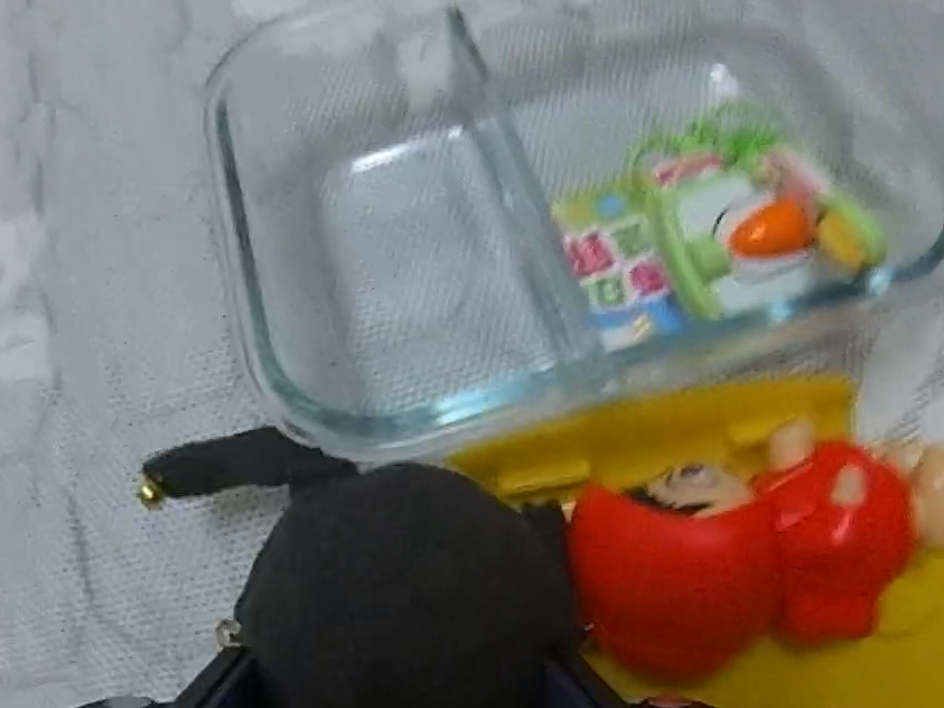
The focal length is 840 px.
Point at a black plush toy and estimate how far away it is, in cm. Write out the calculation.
Position in the image: (401, 609)
Edges: (262, 678), (569, 582)
Apparent span = sqrt((569 - 262)^2 + (678 - 582)^2) = 322 px
True span ≈ 5.3 cm
Depth = focal length * true span / apparent span = 840 * 5.3 / 322 = 13.8 cm
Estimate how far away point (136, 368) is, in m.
0.25
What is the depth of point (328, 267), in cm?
25.2
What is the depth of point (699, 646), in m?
0.16
